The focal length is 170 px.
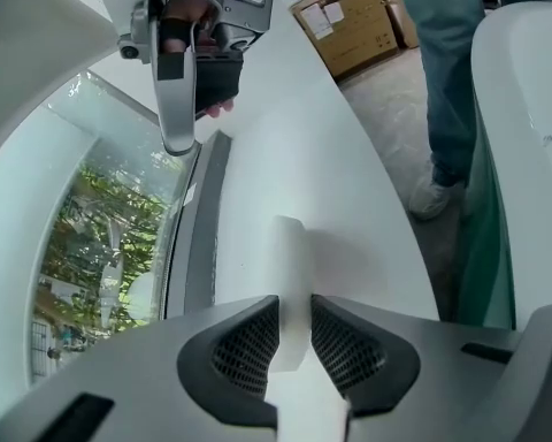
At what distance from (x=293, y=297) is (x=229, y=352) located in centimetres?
5.6

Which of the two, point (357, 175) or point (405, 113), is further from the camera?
point (405, 113)

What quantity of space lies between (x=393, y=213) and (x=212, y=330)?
0.553 ft

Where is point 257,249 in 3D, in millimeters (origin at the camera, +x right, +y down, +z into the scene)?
(-27, 40, 243)

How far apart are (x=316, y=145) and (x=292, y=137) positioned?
0.202 feet

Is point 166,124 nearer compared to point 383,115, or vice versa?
point 166,124

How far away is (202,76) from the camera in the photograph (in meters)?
0.128

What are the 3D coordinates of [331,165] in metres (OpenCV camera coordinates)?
(0.071, -0.073, 0.210)

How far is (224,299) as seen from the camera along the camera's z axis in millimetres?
250

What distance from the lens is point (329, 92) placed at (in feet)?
0.864

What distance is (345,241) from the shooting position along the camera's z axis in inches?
6.60

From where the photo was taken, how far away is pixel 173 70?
0.093 metres

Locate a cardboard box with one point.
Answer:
(353, 25)

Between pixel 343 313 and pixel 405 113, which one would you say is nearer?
pixel 343 313

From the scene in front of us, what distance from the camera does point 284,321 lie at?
110 mm

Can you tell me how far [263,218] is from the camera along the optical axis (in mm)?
256

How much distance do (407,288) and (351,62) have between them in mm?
1232

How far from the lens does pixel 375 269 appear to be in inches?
5.50
